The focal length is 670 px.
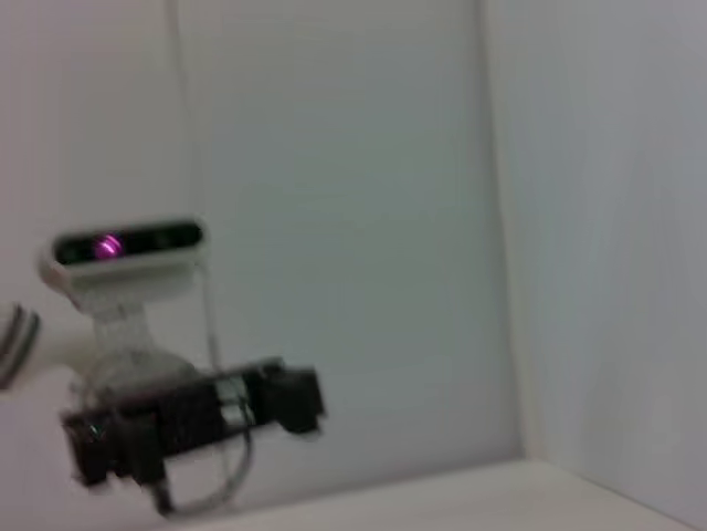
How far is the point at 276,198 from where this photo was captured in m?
0.790

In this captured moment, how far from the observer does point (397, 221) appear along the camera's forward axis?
0.827 metres

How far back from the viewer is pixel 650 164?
0.597 metres

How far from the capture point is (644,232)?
61.0cm

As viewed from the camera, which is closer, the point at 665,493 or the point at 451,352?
the point at 665,493

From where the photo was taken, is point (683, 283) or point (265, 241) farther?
point (265, 241)

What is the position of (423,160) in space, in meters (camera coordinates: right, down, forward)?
(0.078, -0.132, 0.831)

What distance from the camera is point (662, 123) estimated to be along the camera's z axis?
58.2cm

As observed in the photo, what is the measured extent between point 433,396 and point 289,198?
0.306m

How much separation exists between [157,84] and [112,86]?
4.7 centimetres

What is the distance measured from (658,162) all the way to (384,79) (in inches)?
13.75

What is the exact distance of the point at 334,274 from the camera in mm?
812

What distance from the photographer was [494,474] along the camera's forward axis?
0.744m

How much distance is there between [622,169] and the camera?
62.9 centimetres

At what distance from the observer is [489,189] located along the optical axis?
851mm

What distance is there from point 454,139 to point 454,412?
13.54 inches

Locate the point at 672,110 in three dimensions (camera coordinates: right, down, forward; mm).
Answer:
(263, -133, 571)

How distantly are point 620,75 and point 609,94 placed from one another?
0.021 m

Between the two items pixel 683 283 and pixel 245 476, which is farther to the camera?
pixel 245 476

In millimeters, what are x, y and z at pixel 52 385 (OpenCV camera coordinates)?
(-341, 130, 746)

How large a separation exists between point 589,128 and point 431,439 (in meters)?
0.420
